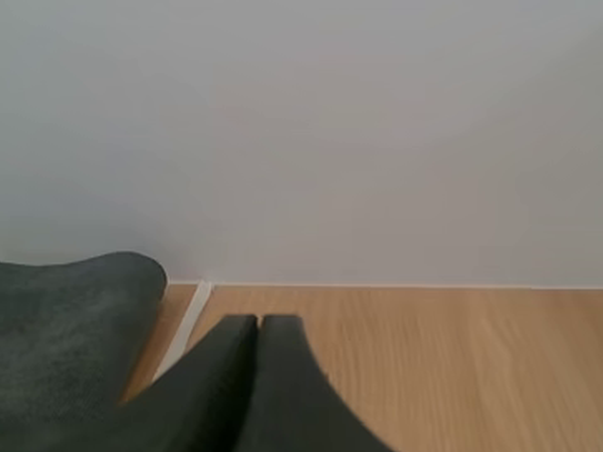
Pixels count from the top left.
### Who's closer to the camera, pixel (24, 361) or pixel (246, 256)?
pixel (24, 361)

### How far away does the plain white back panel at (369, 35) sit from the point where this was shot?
0.429 metres

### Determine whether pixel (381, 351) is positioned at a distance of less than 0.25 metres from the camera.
no

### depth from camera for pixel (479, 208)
0.473 metres

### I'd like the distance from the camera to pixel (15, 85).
0.475 metres

